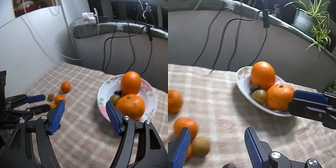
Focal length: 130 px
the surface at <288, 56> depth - 58.1 cm.
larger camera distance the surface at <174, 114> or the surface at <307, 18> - The surface at <307, 18>.
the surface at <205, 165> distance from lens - 14.5 cm.
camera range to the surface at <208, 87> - 27.7 cm.
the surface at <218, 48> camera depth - 45.2 cm.
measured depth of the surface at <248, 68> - 35.9 cm.
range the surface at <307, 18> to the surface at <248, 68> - 45.8 cm.
